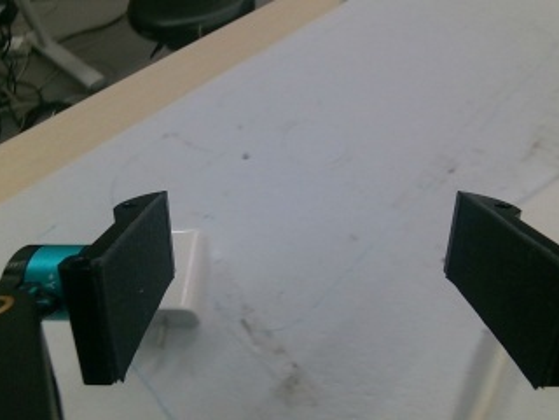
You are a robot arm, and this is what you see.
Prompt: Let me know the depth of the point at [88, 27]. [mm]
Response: 1707 mm

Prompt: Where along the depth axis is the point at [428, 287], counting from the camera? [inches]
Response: 8.8 in

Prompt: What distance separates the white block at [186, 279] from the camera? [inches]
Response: 7.9 in

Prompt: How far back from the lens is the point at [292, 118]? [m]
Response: 0.312 m

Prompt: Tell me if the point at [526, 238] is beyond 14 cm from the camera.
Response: no

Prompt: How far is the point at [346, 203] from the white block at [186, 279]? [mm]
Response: 119 mm

